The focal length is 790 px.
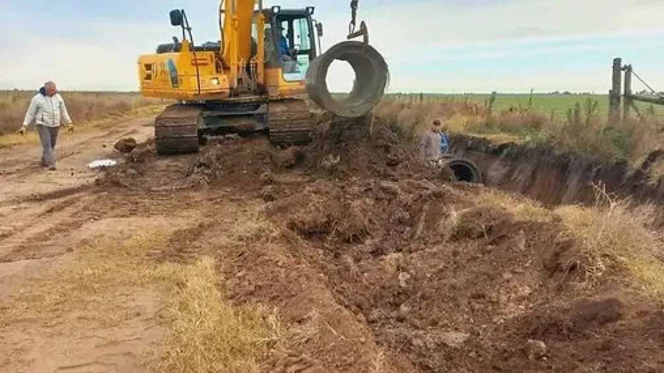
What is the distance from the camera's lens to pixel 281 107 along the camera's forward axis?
1473 centimetres

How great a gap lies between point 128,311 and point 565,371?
129 inches

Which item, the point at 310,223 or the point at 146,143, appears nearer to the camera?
the point at 310,223

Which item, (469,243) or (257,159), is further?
(257,159)

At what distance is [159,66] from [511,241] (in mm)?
10375

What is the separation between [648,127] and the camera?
45.8ft

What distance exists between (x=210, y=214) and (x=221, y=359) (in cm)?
535

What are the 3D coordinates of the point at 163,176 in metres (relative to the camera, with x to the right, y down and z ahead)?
(-2.83, -0.16, 13.27)

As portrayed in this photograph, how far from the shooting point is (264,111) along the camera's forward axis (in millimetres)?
15234

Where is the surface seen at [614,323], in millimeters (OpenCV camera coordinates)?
(1861, 901, 5207)

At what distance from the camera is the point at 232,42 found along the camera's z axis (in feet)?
49.2

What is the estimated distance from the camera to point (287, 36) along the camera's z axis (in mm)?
16422

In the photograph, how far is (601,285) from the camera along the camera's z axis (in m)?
5.95

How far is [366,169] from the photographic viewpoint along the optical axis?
12125 millimetres

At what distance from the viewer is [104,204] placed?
36.0ft

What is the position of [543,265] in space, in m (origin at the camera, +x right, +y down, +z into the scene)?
(1.78, 0.67, 6.67)

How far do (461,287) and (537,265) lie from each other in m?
0.69

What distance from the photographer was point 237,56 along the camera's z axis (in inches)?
603

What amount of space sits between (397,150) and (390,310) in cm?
640

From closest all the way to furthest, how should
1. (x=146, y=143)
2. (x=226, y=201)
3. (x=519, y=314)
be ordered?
(x=519, y=314)
(x=226, y=201)
(x=146, y=143)

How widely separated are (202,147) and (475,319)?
32.4ft

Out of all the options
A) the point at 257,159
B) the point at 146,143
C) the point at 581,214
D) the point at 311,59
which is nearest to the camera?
the point at 581,214

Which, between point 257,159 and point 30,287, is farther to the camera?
point 257,159
